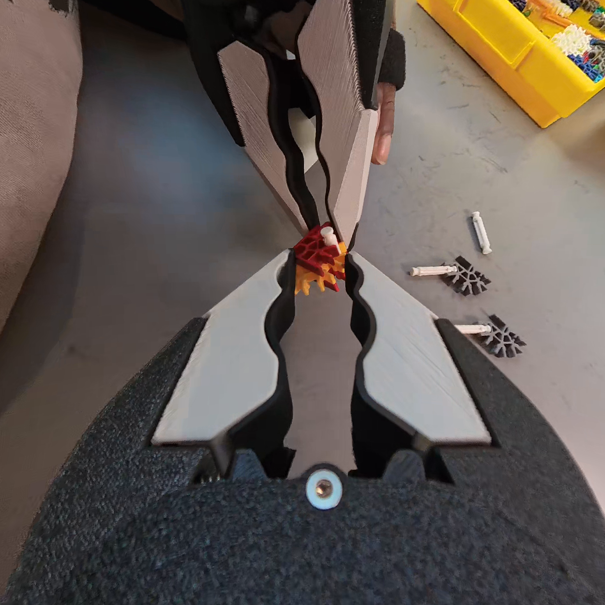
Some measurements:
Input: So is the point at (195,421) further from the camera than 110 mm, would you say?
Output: No
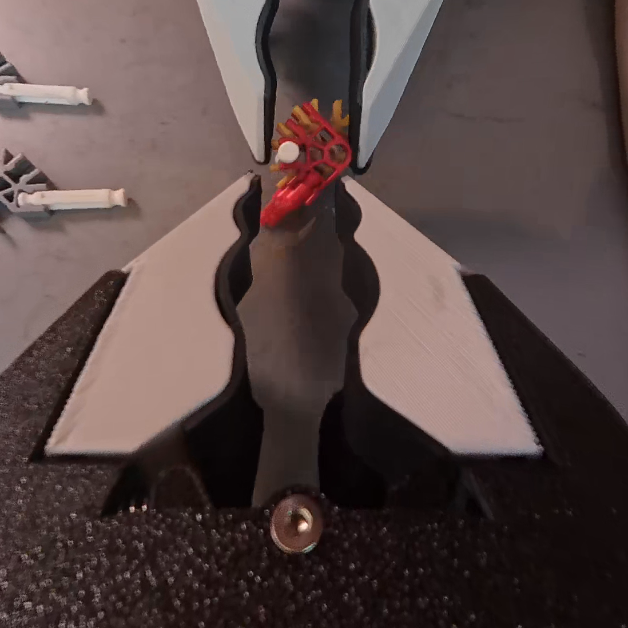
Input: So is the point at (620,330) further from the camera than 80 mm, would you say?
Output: Yes
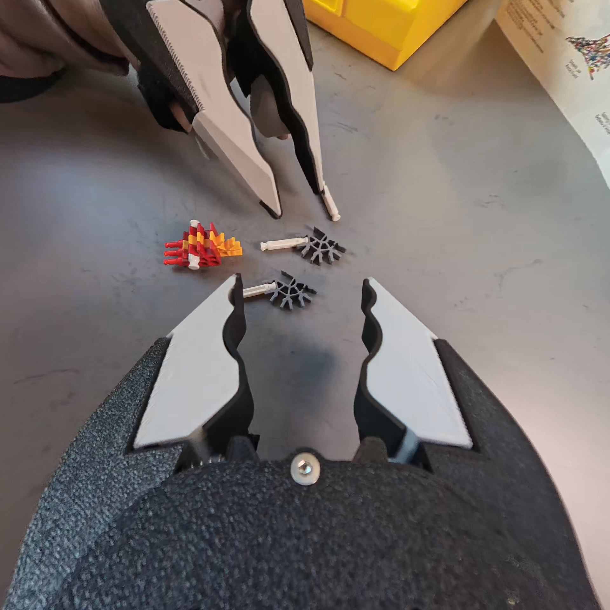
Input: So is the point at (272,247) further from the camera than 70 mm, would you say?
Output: Yes
